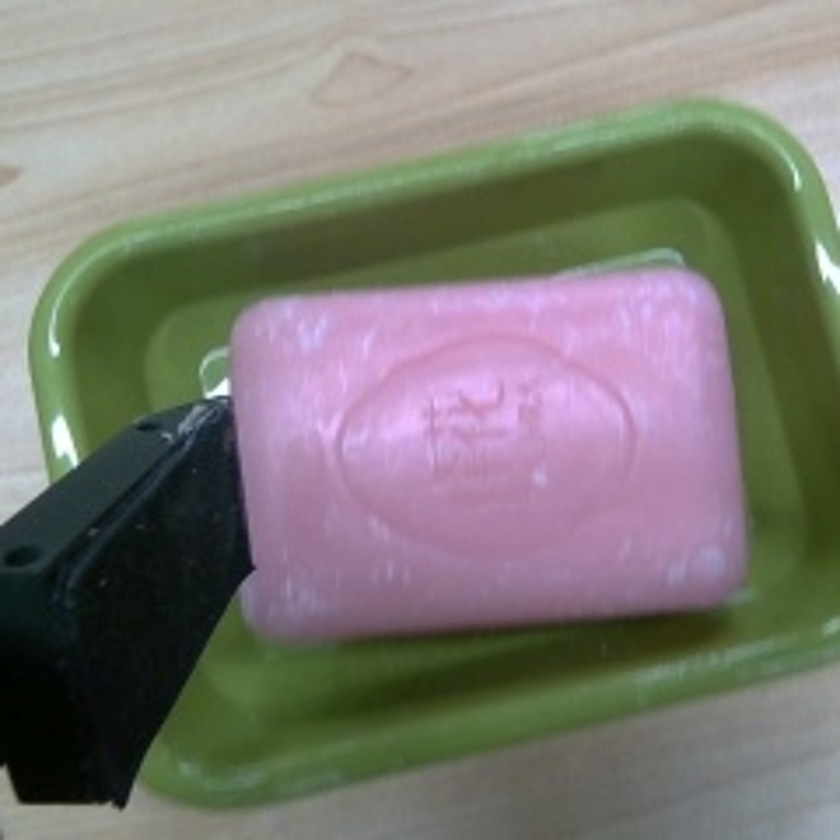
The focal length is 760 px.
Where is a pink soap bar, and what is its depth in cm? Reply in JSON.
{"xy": [491, 460], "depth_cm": 10.7}
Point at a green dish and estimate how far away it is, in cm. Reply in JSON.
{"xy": [677, 183], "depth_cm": 13.4}
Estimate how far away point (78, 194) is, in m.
0.16
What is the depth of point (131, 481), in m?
0.07
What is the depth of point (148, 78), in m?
0.16
